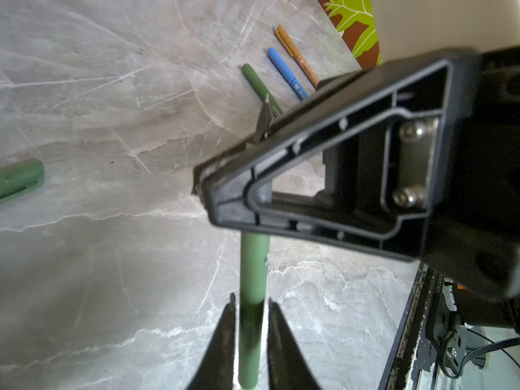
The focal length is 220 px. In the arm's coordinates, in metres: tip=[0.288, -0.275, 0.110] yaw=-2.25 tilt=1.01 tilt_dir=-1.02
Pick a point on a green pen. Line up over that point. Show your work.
Green pen: at (253, 269)
Where the gripper would land: (249, 319)
Gap right in the picture ≈ -0.005 m
Gap up in the picture ≈ 0.017 m
Picture right, in the arm's axes = (cos(yaw), sin(yaw)) = (cos(-2.25), sin(-2.25)) = (-0.628, -0.778)
Picture up, in the arm's axes = (-sin(yaw), cos(yaw)) = (0.778, -0.628)
Move = gap right × picture right + gap up × picture up = -0.005 × (-0.628, -0.778) + 0.017 × (0.778, -0.628) = (0.016, -0.007) m
New position = tip + move = (0.288, -0.275) + (0.016, -0.007) = (0.304, -0.282) m
Distance to move = √(0.016² + (-0.007)²) = 0.017 m
Lined up before moving (within 0.02 m)? 0.017 < 0.02, so yes
